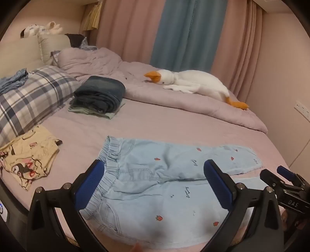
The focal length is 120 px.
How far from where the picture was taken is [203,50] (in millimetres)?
1107

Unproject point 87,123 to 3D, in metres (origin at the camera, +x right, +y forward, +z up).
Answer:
(-0.262, 0.412, 0.013)

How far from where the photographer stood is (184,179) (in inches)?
11.68

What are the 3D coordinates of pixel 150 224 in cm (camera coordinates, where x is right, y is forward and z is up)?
(-0.9, 17.9, -19.6)

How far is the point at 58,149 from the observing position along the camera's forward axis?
27.4cm

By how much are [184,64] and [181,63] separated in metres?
0.034

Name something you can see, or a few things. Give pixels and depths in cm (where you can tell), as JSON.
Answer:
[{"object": "yellow cartoon-print garment", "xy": [27, 160]}, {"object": "rumpled lilac duvet", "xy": [174, 96], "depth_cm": 65.8}, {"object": "plush goose", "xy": [192, 81], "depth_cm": 80.0}, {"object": "plaid pillow", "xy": [32, 99]}]

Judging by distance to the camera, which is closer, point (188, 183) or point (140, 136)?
point (188, 183)

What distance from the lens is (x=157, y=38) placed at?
1099mm

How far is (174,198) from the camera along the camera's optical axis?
0.246m

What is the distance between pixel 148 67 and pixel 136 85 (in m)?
0.556

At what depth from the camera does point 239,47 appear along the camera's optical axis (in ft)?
3.229

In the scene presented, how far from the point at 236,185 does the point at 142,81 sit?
861mm

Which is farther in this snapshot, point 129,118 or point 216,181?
point 129,118

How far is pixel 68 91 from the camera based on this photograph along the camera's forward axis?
0.477 metres

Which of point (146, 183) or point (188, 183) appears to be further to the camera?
point (188, 183)

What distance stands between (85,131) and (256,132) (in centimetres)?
108.1

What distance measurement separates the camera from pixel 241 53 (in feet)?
3.444
